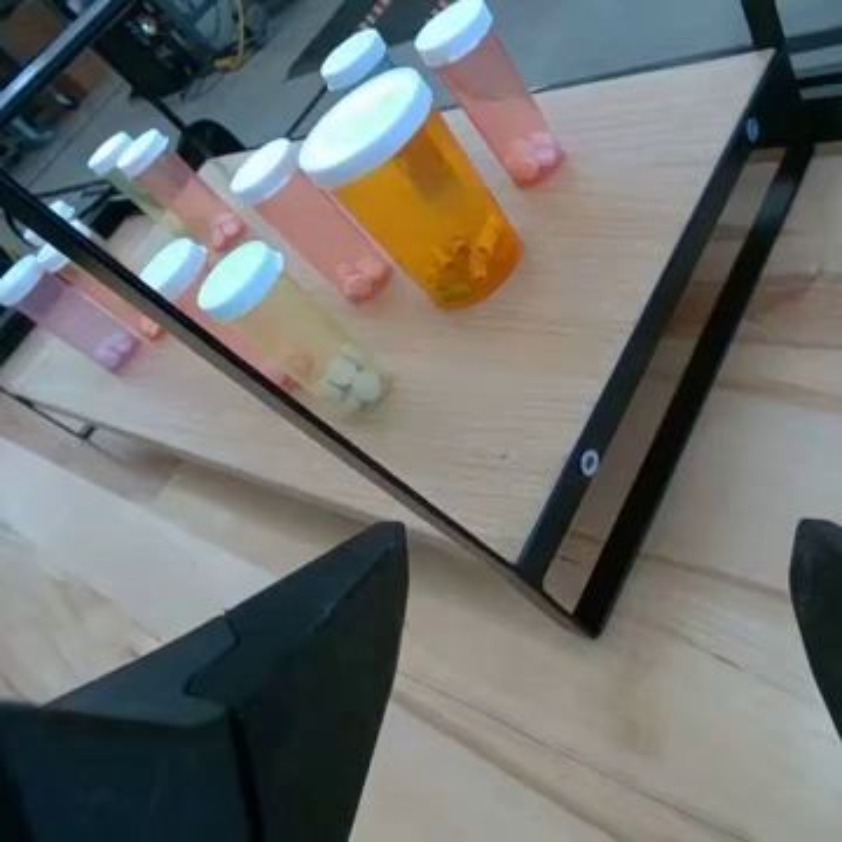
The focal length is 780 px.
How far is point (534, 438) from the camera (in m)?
0.18
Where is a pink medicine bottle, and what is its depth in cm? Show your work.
Location: (277, 190)
Edges: (250, 156), (382, 289)
Apparent size = sqrt((382 - 250)**2 + (289 - 156)**2) = 187 px
Actual size ~ 5.8 cm
Depth = focal length * actual size / apparent size = 780 * 5.8 / 187 = 24.2 cm
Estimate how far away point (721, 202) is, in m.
0.21
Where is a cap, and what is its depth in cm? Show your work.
Location: (370, 125)
Edges: (311, 176), (422, 79)
Apparent size = sqrt((422 - 311)**2 + (176 - 79)**2) = 147 px
Actual size ~ 3.8 cm
Depth = focal length * actual size / apparent size = 780 * 3.8 / 147 = 20.2 cm
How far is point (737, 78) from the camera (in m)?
0.23
